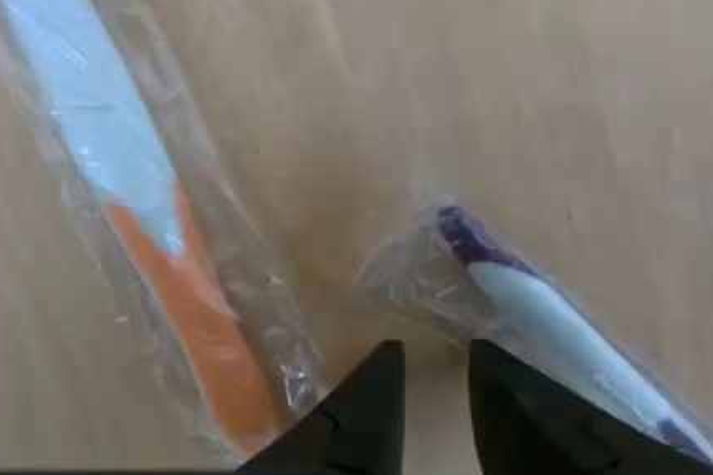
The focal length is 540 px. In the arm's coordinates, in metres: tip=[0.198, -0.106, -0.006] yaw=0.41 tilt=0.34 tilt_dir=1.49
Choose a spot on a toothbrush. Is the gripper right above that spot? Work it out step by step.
Toothbrush: at (68, 50)
Where the gripper would land: (432, 360)
Offset right in the picture ≈ -0.066 m
Offset up in the picture ≈ 0.057 m
Picture right, in the arm's axes = (cos(yaw), sin(yaw)) = (cos(0.41), sin(0.41)) = (0.917, 0.399)
Picture up, in the arm's axes = (-sin(yaw), cos(yaw)) = (-0.399, 0.917)
Move = offset right × picture right + offset up × picture up = -0.066 × (0.917, 0.399) + 0.057 × (-0.399, 0.917) = (-0.083, 0.026) m
Goal = tip + move = (0.198, -0.106) + (-0.083, 0.026) = (0.115, -0.080) m
Distance to move = √((-0.083)² + 0.026²) = 0.087 m
Lined up (within 0.02 m)? 0.087 ≥ 0.02, so no
